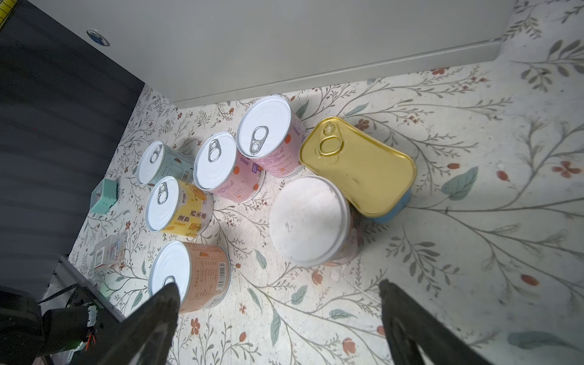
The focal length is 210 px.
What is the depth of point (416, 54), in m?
0.209
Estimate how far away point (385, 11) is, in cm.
17.9
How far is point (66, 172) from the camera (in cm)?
56.7
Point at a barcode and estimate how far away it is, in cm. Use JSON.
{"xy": [99, 254], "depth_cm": 40.5}
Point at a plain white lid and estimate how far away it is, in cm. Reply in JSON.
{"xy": [311, 221], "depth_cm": 15.3}
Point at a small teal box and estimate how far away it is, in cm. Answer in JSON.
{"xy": [104, 195], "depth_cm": 48.2}
